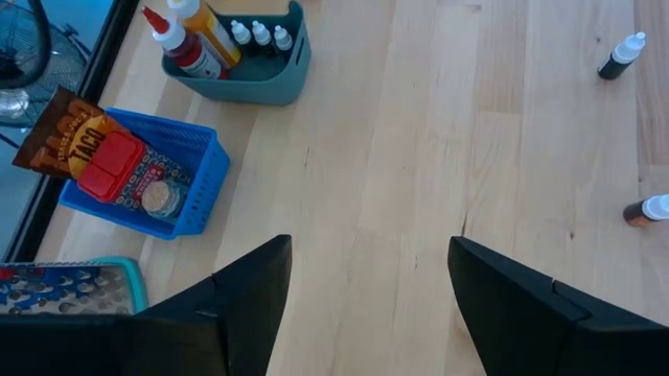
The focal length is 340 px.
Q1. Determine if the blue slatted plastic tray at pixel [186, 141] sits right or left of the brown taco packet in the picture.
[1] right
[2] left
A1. 1

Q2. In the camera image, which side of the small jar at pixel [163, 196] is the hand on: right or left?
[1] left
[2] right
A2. 2

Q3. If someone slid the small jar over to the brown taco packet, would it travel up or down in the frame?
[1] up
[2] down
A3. 1

